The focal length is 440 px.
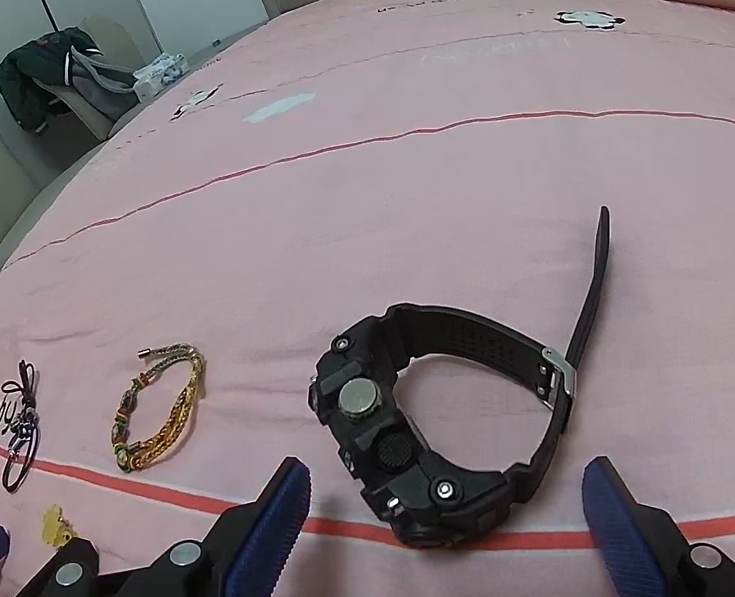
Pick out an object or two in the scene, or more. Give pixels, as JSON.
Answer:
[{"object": "watch", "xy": [437, 438]}]

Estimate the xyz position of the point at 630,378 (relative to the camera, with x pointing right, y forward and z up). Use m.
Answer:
(0.080, 0.115, -0.023)

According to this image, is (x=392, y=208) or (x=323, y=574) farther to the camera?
(x=392, y=208)

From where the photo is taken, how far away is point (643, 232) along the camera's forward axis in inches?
6.09

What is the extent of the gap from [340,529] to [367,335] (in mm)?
57

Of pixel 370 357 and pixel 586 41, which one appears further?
pixel 586 41

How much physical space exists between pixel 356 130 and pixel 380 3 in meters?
0.797

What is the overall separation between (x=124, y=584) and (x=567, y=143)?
0.264 meters

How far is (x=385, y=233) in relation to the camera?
20.5 cm

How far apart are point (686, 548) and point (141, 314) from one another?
0.866 ft

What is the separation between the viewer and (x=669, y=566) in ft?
0.177

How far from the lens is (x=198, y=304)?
0.216 metres

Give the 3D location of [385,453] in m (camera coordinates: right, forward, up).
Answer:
(0.003, 0.089, -0.033)

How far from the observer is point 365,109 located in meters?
0.335

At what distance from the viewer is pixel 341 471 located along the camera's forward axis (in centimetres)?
12.9

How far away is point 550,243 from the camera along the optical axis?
166 mm

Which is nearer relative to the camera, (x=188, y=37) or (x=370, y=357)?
(x=370, y=357)

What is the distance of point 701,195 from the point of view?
0.526ft
